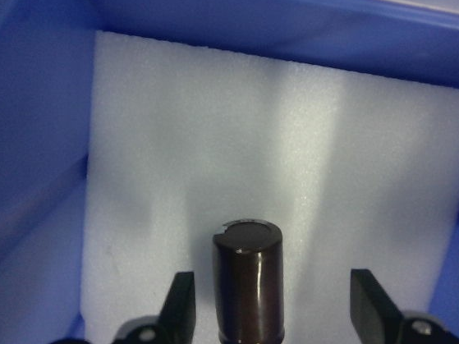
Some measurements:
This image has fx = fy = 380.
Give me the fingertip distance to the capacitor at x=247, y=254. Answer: Looks like 0.7 in.
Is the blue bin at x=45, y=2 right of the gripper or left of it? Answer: That's left.
